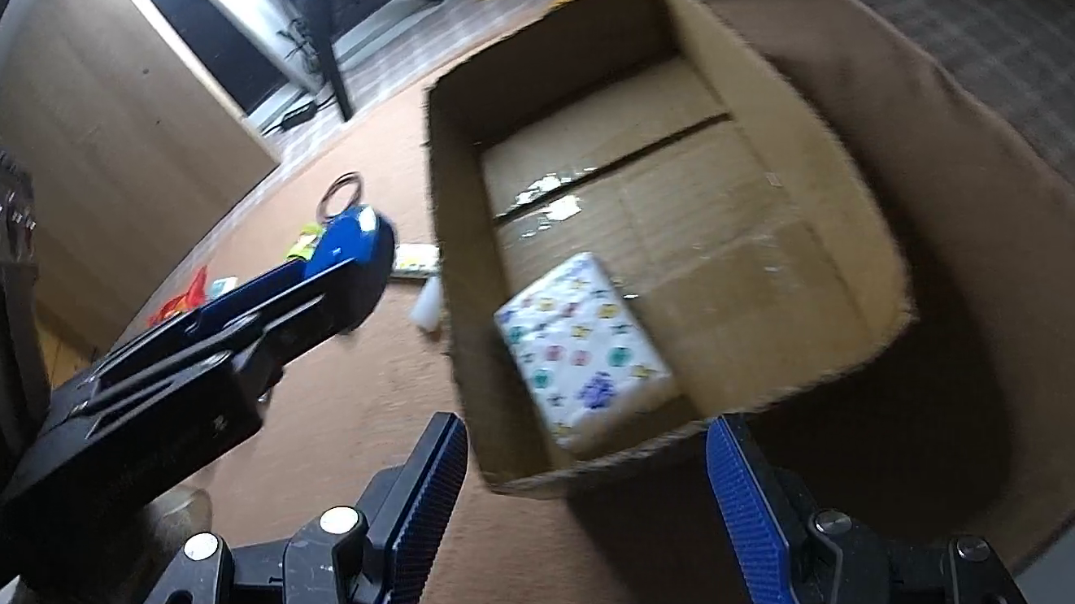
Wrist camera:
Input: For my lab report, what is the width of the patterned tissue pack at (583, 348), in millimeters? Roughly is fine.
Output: 55 mm
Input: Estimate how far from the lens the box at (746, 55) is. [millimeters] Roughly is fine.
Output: 216 mm
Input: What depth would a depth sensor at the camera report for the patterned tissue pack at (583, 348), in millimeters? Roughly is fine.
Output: 207 mm
